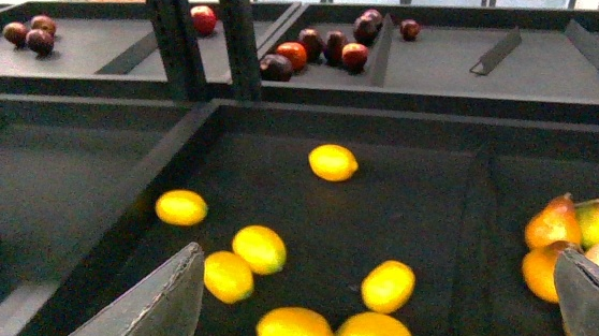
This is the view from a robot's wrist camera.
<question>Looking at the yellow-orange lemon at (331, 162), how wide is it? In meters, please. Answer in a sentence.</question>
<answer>The width across the yellow-orange lemon at (331, 162) works out to 0.091 meters.</answer>
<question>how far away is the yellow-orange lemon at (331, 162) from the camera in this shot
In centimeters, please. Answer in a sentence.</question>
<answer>The yellow-orange lemon at (331, 162) is at a depth of 79.1 centimeters.</answer>
